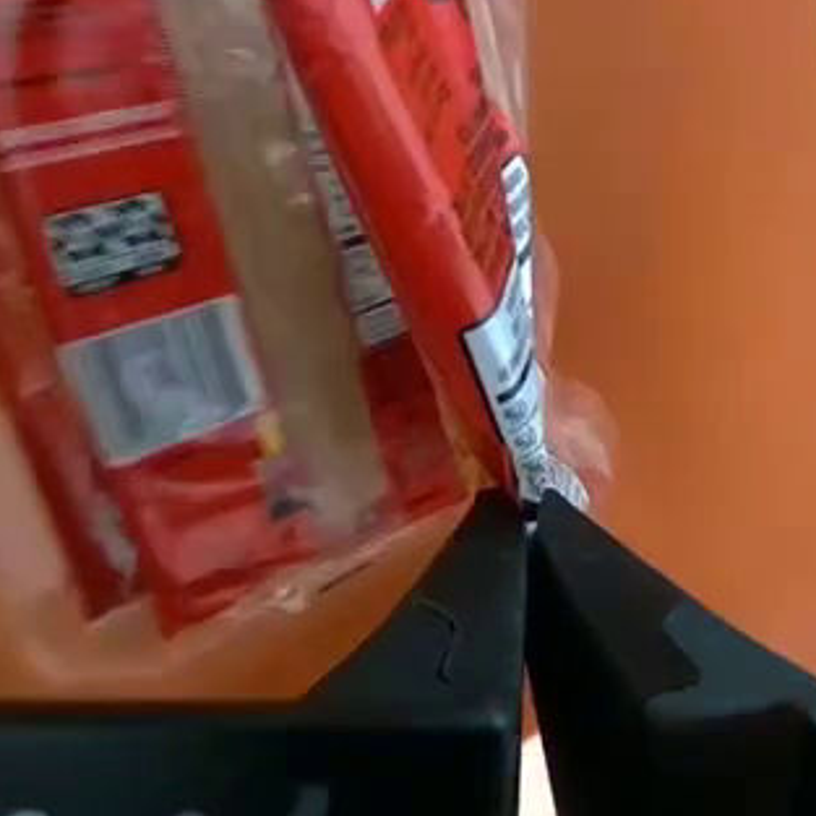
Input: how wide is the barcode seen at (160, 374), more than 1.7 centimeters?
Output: yes
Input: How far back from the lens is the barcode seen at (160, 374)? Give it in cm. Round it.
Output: about 19 centimeters
